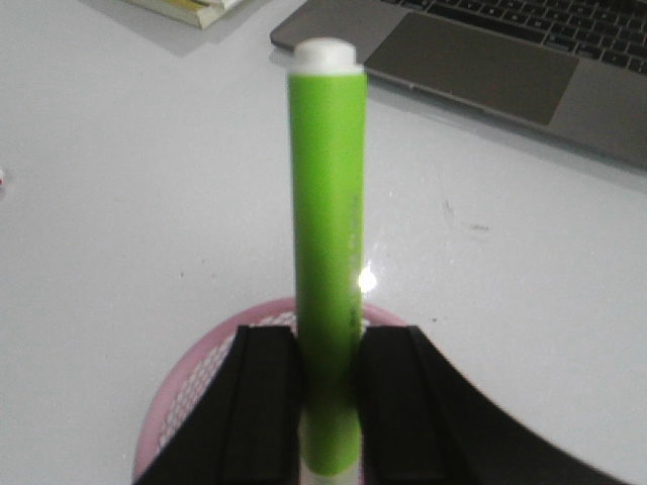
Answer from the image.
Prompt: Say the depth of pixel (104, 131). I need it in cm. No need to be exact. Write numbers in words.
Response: Thirty-four centimetres

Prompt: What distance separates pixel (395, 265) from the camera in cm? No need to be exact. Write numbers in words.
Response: Twenty-eight centimetres

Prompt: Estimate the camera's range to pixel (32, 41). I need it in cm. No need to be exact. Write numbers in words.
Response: Forty-one centimetres

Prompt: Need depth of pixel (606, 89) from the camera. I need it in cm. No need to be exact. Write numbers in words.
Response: Thirty-five centimetres

